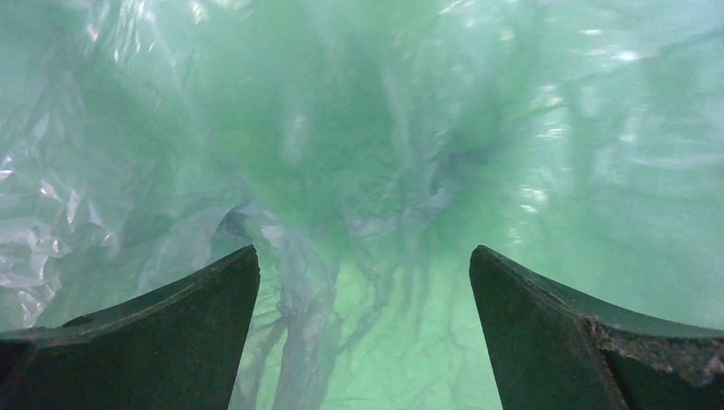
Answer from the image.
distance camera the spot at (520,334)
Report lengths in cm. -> In this image, the depth of the spot at (520,334) is roughly 10.1 centimeters.
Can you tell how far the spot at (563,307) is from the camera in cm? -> The distance from the camera to the spot at (563,307) is 8.3 centimeters.
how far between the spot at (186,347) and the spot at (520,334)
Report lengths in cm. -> In the real scene, the spot at (186,347) and the spot at (520,334) are separated by 8.7 centimeters, point to point.
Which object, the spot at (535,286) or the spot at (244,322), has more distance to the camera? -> Of the two, the spot at (535,286) and the spot at (244,322), the farther is the spot at (244,322).
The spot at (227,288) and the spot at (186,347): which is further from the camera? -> Of the spot at (227,288) and the spot at (186,347), the one with the larger depth is the spot at (227,288).
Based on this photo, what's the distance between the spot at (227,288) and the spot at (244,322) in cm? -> The segment joining the spot at (227,288) and the spot at (244,322) has a length of 2.2 centimeters.
